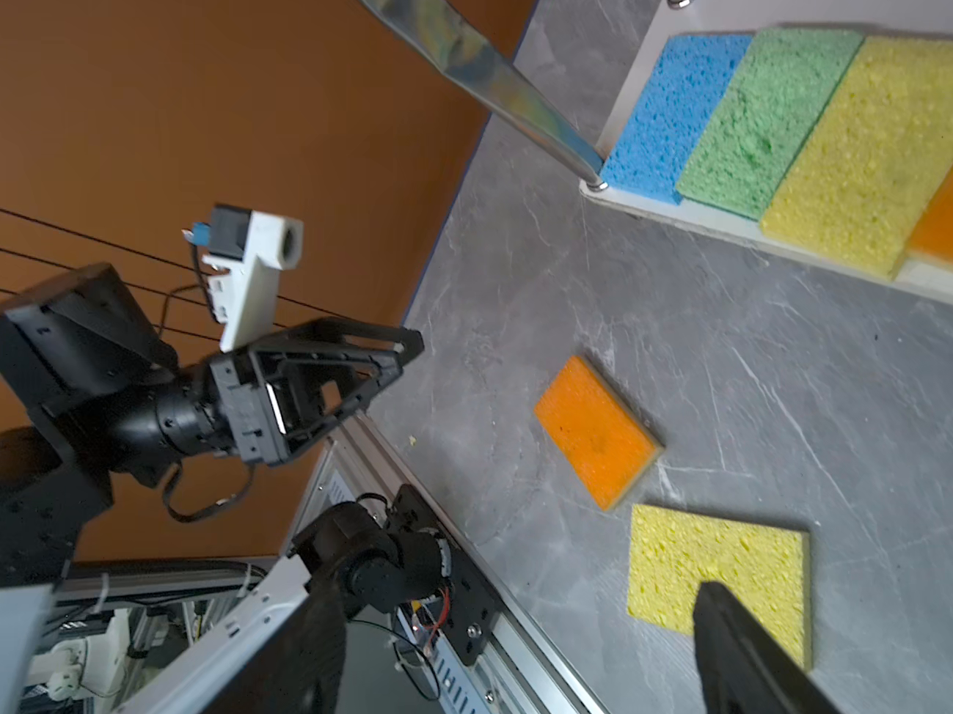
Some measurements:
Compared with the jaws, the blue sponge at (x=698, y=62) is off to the right.
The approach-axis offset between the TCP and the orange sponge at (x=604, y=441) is 27.1 cm.
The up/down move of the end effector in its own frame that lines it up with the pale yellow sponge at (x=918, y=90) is 7.3 cm up.
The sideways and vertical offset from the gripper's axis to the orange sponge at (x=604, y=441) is 7.8 cm right and 18.4 cm down.
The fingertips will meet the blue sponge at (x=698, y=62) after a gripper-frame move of 14.2 cm right, 8.6 cm up and 35.7 cm forward.
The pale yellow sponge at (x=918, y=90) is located 33.3 cm from the end effector's fingertips.
